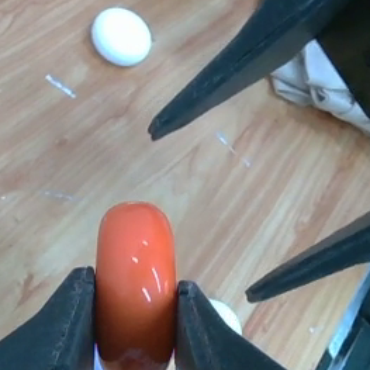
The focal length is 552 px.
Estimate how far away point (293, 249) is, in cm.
46.4
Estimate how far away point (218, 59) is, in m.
0.168
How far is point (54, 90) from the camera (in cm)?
41.3
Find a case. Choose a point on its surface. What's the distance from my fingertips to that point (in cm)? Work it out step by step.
Where the fingertips would meet: at (135, 286), depth ≈ 14.9 cm
Case: at (134, 270), depth ≈ 12.9 cm
Forward = object depth - fingertip depth = 12.9 - 14.9 = -2.0 cm
Right of the fingertips ≈ 0.0 cm
Down from the fingertips ≈ -0.6 cm
Total distance = √(forward² + right² + down²) = √((-2.0)² + 0.0² + (-0.6)²) = 2.1 cm
